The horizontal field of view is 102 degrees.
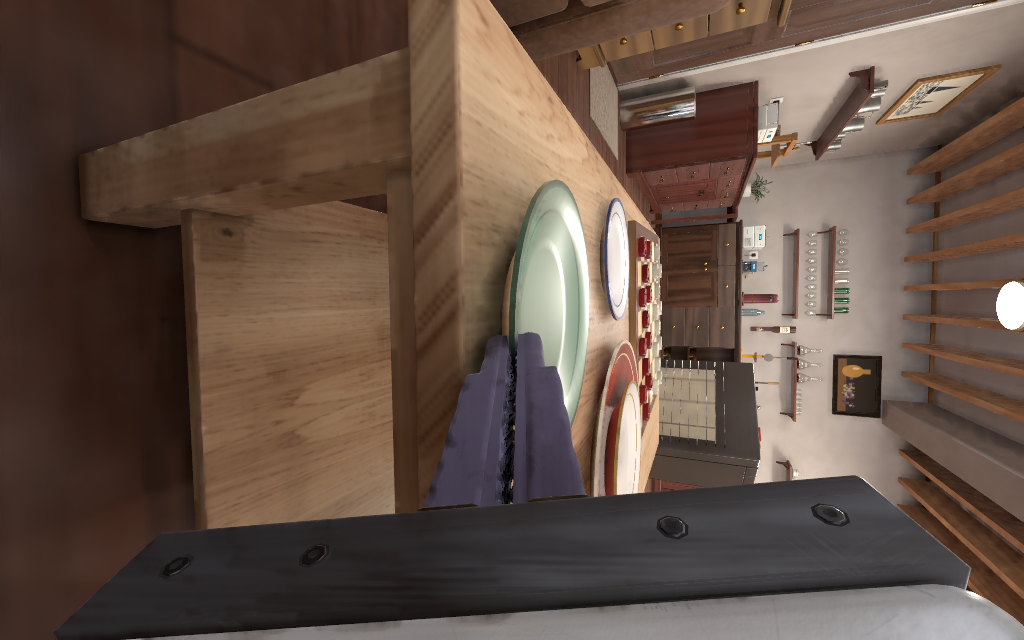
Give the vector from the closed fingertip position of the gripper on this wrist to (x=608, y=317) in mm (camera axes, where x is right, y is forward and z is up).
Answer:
(116, 300, 21)

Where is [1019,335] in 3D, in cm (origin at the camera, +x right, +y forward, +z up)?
(363.7, 297.9, -11.1)

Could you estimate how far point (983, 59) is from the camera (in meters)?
2.547

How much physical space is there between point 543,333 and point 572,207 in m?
0.089

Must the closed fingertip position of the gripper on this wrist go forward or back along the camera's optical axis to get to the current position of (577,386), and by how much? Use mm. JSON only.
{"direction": "forward", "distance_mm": 112}

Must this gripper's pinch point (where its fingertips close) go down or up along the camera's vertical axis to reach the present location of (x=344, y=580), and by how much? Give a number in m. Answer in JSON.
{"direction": "down", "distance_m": 0.021}

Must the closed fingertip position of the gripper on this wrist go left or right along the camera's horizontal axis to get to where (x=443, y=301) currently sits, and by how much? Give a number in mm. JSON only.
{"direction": "left", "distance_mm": 36}

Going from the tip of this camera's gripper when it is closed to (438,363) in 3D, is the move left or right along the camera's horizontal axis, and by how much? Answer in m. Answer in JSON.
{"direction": "left", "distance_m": 0.039}

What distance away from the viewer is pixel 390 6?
77.7 centimetres

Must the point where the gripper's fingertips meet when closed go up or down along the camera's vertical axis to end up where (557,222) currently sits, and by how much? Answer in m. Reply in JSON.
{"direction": "up", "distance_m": 0.082}

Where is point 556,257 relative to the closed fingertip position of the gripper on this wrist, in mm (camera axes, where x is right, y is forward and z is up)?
(29, 81, 62)

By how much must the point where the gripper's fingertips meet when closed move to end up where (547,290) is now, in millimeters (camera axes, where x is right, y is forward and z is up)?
(21, 65, 38)

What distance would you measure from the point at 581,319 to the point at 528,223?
0.150m

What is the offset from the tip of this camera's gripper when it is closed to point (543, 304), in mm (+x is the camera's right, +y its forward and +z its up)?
(18, 58, 28)

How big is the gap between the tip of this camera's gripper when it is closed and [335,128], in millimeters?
180

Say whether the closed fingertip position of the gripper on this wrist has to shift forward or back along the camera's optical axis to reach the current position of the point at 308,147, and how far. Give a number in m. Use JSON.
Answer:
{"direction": "forward", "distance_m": 0.057}

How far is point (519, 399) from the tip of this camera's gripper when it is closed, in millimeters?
71

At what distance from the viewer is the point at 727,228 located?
169.48 inches

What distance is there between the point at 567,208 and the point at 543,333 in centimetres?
8.5

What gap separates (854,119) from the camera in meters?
3.243
